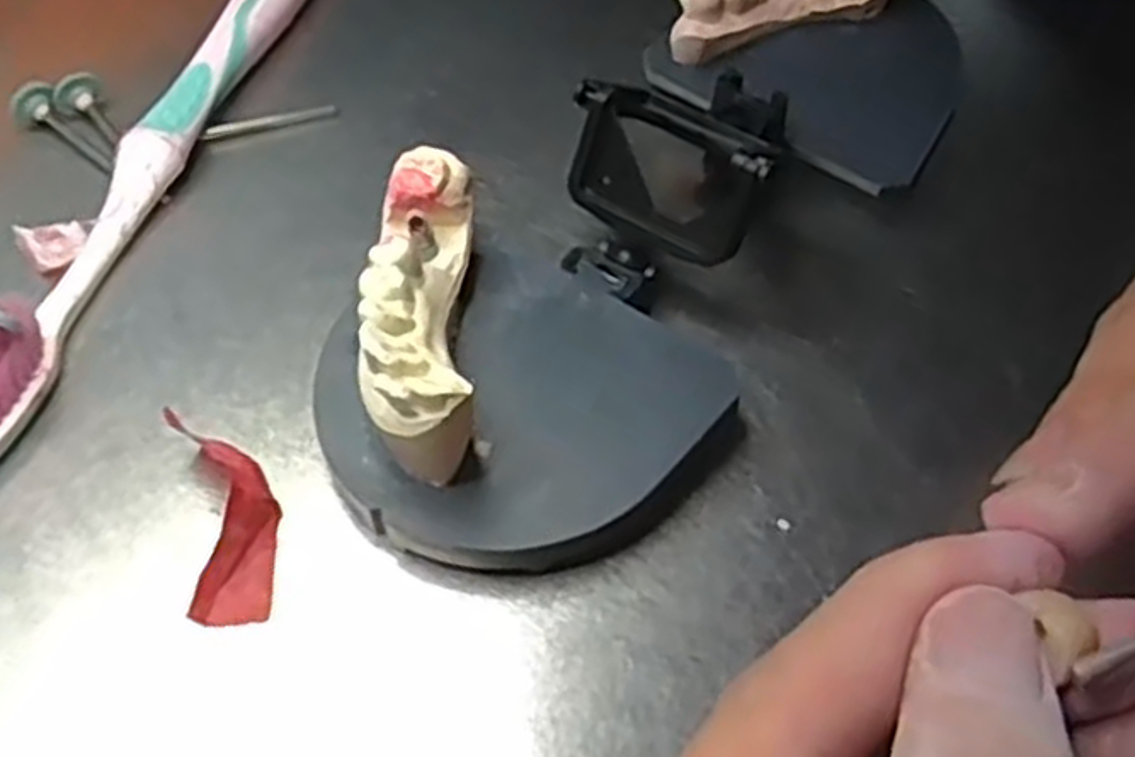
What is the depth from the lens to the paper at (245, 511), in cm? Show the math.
Edges: (170, 408), (198, 623)
Real span parallel to the image plane ≈ 3.6 cm
Span in the image = sqrt((198 - 170)^2 + (623 - 408)^2) = 217 px
Focal length ≈ 1090 px
Depth = focal length * real span / span in the image = 1090 * 3.6 / 217 = 18.1 cm
